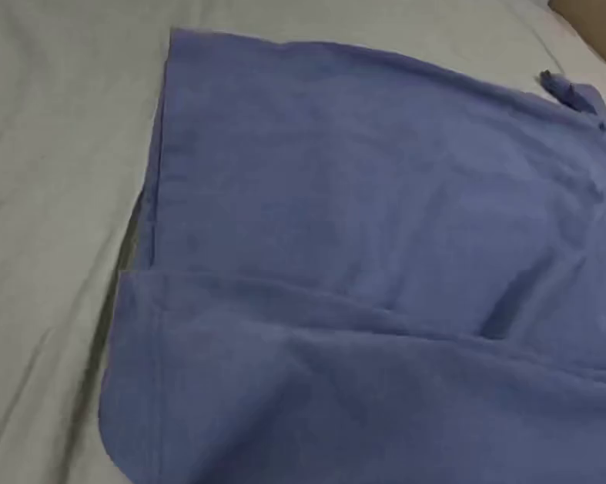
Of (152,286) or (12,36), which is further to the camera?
(12,36)

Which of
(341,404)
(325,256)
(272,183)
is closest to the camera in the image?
(341,404)

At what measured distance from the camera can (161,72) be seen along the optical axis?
0.313m

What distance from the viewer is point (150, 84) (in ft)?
0.988

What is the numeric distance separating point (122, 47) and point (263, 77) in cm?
12.3

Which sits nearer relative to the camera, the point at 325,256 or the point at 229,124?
the point at 325,256

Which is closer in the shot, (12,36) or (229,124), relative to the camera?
(229,124)

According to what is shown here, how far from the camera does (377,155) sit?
0.987 feet

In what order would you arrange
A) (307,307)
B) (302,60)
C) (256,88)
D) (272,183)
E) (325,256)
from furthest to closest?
(302,60), (256,88), (272,183), (325,256), (307,307)

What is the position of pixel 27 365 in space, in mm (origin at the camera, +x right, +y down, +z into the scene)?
(-119, 52, 158)

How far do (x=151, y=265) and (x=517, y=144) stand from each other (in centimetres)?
33.4

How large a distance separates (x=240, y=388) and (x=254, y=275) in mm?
63

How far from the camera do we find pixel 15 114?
0.256m

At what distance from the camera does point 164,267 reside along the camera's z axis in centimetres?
20.4

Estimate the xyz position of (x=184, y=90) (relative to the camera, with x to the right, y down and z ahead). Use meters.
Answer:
(-0.079, -0.112, 0.301)

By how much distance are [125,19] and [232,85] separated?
154mm

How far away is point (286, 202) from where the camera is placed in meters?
0.251

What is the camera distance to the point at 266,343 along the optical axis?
17.8 cm

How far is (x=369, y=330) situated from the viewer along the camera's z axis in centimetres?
19.8

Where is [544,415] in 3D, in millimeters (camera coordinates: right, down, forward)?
(128, 78, 196)

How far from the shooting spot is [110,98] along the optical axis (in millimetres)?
283

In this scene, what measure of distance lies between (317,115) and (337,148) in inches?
1.47

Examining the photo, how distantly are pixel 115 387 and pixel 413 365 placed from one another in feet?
0.425
